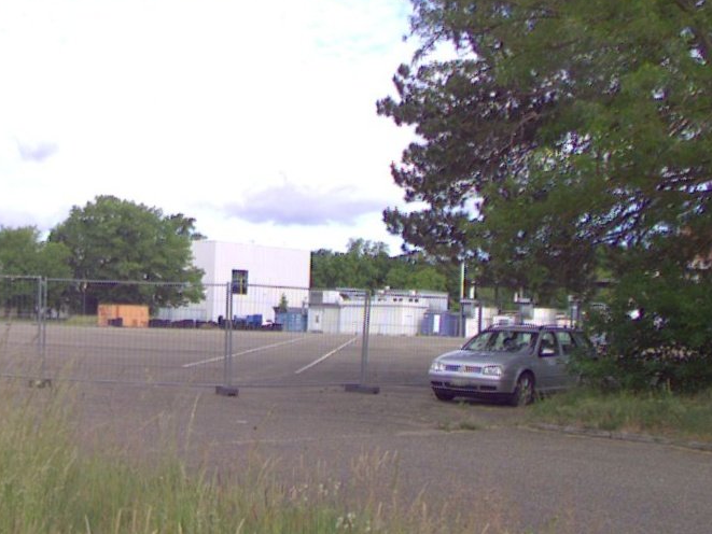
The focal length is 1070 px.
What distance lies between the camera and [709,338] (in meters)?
17.1

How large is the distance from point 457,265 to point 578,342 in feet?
17.1

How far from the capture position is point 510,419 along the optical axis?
17.4 m

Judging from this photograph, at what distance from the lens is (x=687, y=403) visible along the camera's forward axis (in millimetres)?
16091

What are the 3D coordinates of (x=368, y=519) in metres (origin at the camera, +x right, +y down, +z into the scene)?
(0.08, 1.84, 8.21)

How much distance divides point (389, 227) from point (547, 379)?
5.63 m

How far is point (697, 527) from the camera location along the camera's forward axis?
8696 millimetres

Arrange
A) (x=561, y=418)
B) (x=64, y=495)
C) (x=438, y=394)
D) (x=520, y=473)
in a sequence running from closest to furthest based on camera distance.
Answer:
(x=64, y=495) < (x=520, y=473) < (x=561, y=418) < (x=438, y=394)

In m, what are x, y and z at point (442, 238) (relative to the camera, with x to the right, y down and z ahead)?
(1.87, -0.61, 26.04)

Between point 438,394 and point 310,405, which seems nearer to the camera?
point 310,405

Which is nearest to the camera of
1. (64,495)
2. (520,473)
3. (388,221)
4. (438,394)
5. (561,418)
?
(64,495)

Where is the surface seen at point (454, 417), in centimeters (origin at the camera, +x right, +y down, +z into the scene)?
(144, 224, 1710)

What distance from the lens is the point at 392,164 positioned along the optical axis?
2758 centimetres

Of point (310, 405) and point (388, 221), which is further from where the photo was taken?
point (388, 221)

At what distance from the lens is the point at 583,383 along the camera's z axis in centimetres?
1866

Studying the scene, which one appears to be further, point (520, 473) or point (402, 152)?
point (402, 152)

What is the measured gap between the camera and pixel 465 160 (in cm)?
2459

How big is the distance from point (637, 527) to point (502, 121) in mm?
16549

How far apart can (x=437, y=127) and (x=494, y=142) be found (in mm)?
1332

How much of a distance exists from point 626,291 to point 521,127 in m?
9.55

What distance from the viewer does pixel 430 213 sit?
24.6 m

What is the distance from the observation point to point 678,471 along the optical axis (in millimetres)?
11917

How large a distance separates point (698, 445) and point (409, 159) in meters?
11.6
